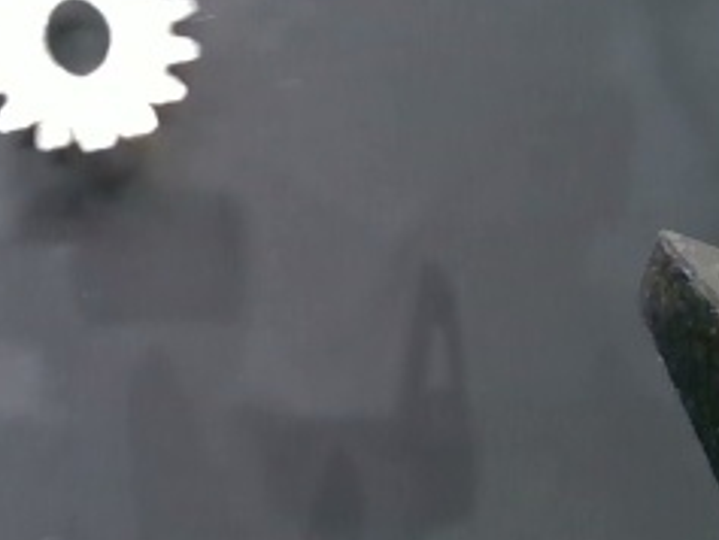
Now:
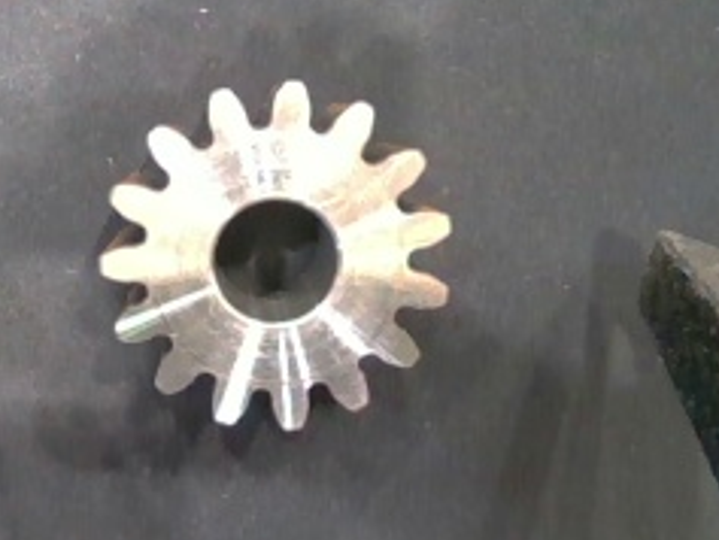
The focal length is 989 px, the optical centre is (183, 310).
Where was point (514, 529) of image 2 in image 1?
[276, 265]
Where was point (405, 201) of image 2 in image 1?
[173, 27]
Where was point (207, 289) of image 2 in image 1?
[31, 60]
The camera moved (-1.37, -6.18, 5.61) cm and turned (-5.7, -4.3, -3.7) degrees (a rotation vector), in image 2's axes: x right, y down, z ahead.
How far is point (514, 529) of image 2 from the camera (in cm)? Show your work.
In image 1: (276, 265)
Lens distortion: small
Corrected for the turn = (276, 265) rotated by (5.7, 4.3, 3.7) degrees = (359, 173)
Shift in y = 173 - 529 = -356 px
Pixels from centre = 173 - 310 = -137 px
Depth = (focal length × move down - pixels from centre × move ahead) / shift = (989 × (-6.18) - (-137) × 5.61) / (-356) = (-6112.02 - (-768.57)) / (-356) = -5343.45 / (-356) = 15.0 cm
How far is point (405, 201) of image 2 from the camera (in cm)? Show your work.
In image 1: (173, 27)
Lens distortion: small
Corrected for the turn = (173, 27) rotated by (5.7, 4.3, 3.7) degrees = (271, -81)
Shift in y = -81 - 201 = -282 px
Pixels from centre = -81 - 310 = -391 px
Depth = (focal length × move down - pixels from centre × move ahead) / shift = (989 × (-6.18) - (-391) × 5.61) / (-282) = (-6112.02 - (-2193.51)) / (-282) = -3918.51 / (-282) = 13.9 cm
